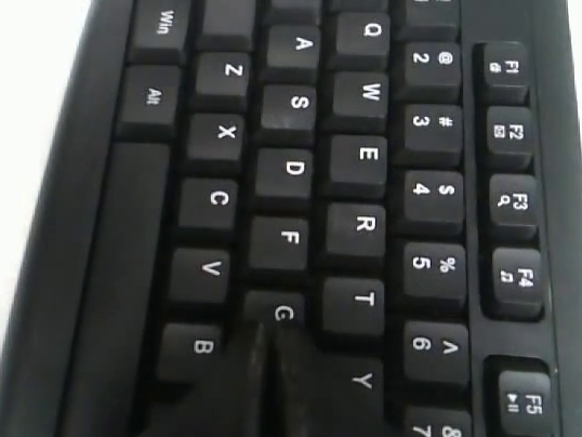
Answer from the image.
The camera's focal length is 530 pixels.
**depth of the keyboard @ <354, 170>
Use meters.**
around 0.14 meters

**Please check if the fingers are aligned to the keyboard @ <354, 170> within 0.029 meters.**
no

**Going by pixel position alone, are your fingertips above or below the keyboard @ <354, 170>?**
below

